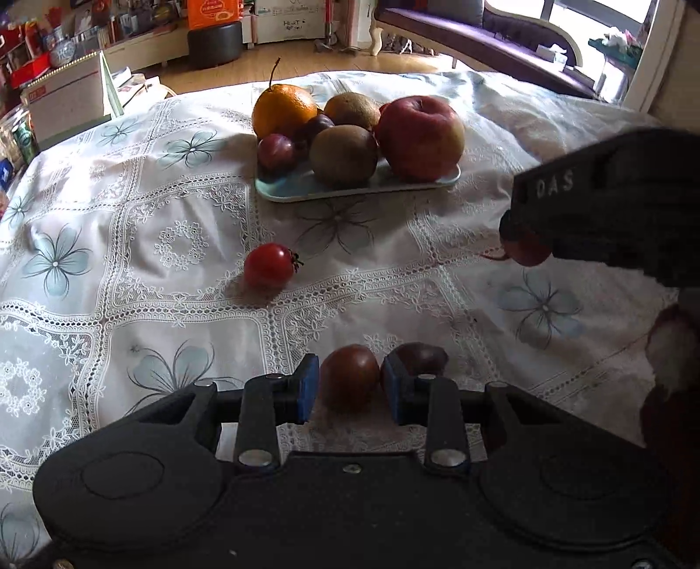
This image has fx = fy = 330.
How far does the dark tomato located at <348, 376> sit from the spot at pixel <578, 169>? Use cm. Number only.
14.7
How far back from the lens is the spot at pixel <466, 398>? Use cm. Number only.
9.3
Estimate the true distance between the spot at pixel <134, 179> and the spot at pixel <106, 172>. Use cm. Number only.
5.1
